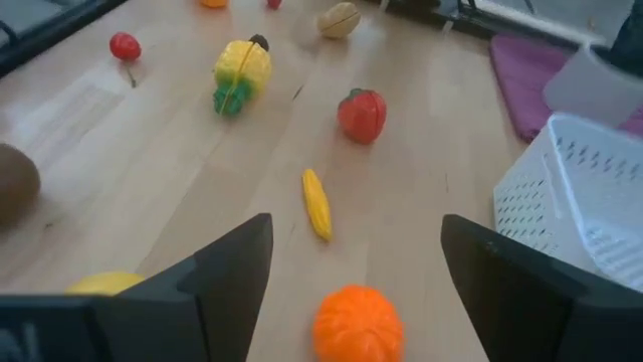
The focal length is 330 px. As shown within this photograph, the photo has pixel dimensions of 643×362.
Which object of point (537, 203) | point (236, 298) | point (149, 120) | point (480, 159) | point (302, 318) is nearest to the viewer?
point (236, 298)

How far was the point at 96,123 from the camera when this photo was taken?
264 millimetres

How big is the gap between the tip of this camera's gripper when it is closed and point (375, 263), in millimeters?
144

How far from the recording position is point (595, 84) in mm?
387

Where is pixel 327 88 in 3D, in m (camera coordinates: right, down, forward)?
(0.008, -0.099, 0.359)

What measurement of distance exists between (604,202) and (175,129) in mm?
387

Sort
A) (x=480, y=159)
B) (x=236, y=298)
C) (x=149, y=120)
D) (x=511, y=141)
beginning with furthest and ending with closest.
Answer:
(x=511, y=141) > (x=480, y=159) > (x=149, y=120) > (x=236, y=298)

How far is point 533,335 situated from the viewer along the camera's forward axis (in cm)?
6.8

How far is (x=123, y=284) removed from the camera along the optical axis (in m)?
0.159

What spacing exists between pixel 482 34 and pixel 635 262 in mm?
390

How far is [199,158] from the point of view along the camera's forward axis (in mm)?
265

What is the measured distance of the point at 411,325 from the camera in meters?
0.220

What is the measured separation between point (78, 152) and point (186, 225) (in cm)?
10.5

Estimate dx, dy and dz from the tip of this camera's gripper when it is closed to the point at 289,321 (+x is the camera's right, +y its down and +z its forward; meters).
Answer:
(-0.030, 0.071, 0.095)

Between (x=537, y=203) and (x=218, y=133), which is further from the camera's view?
(x=218, y=133)

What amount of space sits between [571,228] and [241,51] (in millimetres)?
282

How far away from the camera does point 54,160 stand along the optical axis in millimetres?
236

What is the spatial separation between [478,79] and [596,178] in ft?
0.705

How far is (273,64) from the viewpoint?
0.366 m

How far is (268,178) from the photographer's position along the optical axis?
268 mm

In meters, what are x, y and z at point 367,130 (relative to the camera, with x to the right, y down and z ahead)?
(0.043, -0.045, 0.301)

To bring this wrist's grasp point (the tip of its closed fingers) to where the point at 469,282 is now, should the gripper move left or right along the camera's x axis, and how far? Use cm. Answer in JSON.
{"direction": "right", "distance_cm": 3.1}

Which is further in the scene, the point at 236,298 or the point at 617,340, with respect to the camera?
the point at 236,298

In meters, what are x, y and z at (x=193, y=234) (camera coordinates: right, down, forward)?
(-0.088, 0.038, 0.225)

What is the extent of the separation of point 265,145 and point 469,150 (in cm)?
21.6

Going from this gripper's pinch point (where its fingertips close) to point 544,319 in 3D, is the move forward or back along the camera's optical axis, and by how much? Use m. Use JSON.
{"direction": "back", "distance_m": 0.043}

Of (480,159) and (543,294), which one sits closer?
(543,294)
